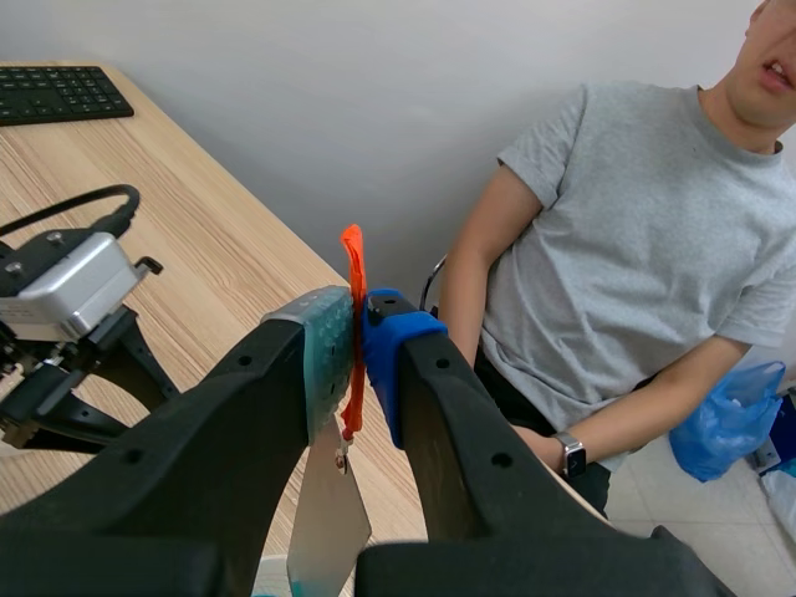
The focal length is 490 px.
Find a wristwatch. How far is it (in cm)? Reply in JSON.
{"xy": [573, 448], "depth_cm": 70.9}
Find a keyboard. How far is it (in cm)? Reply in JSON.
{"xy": [37, 93], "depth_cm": 64.8}
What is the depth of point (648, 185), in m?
0.712
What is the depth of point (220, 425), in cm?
7.3
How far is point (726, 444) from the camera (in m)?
1.628
